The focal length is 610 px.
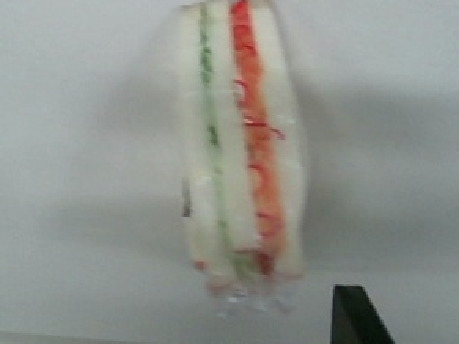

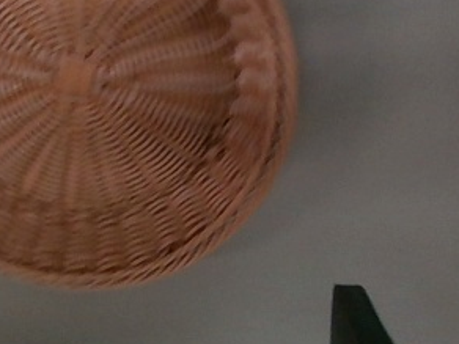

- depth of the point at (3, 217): 45.0 cm
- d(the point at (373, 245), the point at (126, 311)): 20.8 cm
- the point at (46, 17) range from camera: 40.3 cm
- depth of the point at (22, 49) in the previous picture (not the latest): 32.3 cm
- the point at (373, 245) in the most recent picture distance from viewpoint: 49.2 cm
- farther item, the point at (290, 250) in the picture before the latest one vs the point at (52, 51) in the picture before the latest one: the point at (52, 51) in the picture before the latest one
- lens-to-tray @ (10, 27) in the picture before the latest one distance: 31.9 cm
